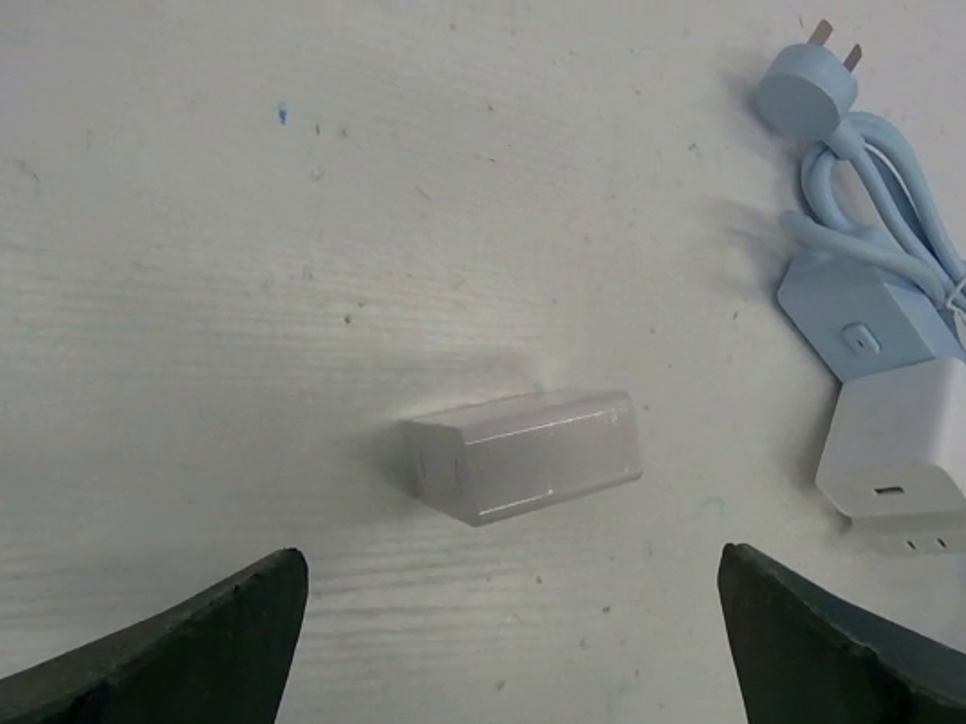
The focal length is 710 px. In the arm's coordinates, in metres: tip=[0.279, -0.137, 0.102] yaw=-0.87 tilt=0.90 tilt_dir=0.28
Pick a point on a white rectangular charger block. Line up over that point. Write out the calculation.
White rectangular charger block: pixel (515, 455)
Spot straight below the gripper: (393, 502)
Offset right in the picture ≈ 0.020 m
Offset up in the picture ≈ 0.017 m
Picture right, in the arm's axes = (cos(yaw), sin(yaw)) = (cos(-0.87), sin(-0.87)) = (0.645, -0.764)
Picture up, in the arm's axes = (-sin(yaw), cos(yaw)) = (0.764, 0.645)
Move = offset right × picture right + offset up × picture up = 0.020 × (0.645, -0.764) + 0.017 × (0.764, 0.645) = (0.026, -0.004) m
Goal = tip + move = (0.279, -0.137) + (0.026, -0.004) = (0.305, -0.141) m
Length of the move = √(0.026² + (-0.004)²) = 0.026 m
Lined up already (within 0.02 m)? 0.026 ≥ 0.02, so no
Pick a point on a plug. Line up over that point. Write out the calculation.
Plug: pixel (808, 89)
Spot straight below the gripper: (393, 502)
Offset right in the picture ≈ 0.150 m
Offset up in the picture ≈ 0.152 m
Picture right, in the arm's axes = (cos(yaw), sin(yaw)) = (cos(-0.87), sin(-0.87)) = (0.645, -0.764)
Picture up, in the arm's axes = (-sin(yaw), cos(yaw)) = (0.764, 0.645)
Move = offset right × picture right + offset up × picture up = 0.150 × (0.645, -0.764) + 0.152 × (0.764, 0.645) = (0.213, -0.017) m
Goal = tip + move = (0.279, -0.137) + (0.213, -0.017) = (0.492, -0.154) m
Length of the move = √(0.213² + (-0.017)²) = 0.214 m
Lined up already (within 0.02 m)? 0.214 ≥ 0.02, so no
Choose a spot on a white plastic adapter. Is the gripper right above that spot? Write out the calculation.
White plastic adapter: pixel (900, 446)
Spot straight below the gripper: (393, 502)
Offset right in the picture ≈ 0.185 m
Offset up in the picture ≈ 0.016 m
Picture right, in the arm's axes = (cos(yaw), sin(yaw)) = (cos(-0.87), sin(-0.87)) = (0.645, -0.764)
Picture up, in the arm's axes = (-sin(yaw), cos(yaw)) = (0.764, 0.645)
Move = offset right × picture right + offset up × picture up = 0.185 × (0.645, -0.764) + 0.016 × (0.764, 0.645) = (0.132, -0.131) m
Goal = tip + move = (0.279, -0.137) + (0.132, -0.131) = (0.411, -0.268) m
Length of the move = √(0.132² + (-0.131)²) = 0.186 m
Lined up (within 0.02 m)? 0.186 ≥ 0.02, so no
